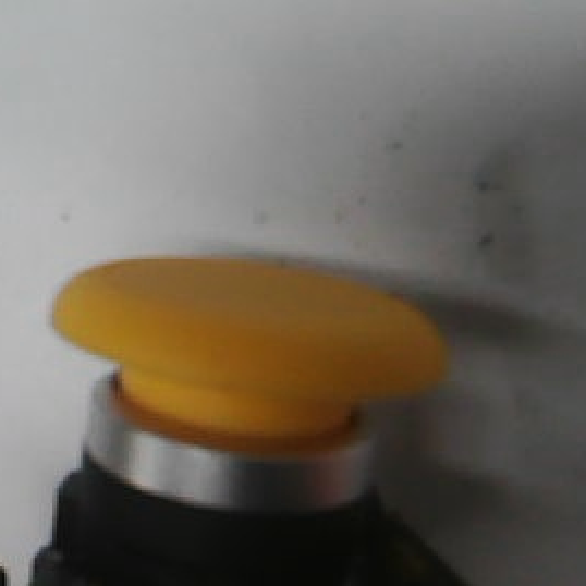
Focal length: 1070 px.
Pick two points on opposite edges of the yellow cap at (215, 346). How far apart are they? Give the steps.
Physical size ≈ 3.7 cm
Endpoints: (64, 336), (445, 363)
Size in the image = sqrt((445 - 64)^2 + (363 - 336)^2) = 382 px
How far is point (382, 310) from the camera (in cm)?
10.7
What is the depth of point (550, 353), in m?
0.129
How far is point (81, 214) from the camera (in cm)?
14.3
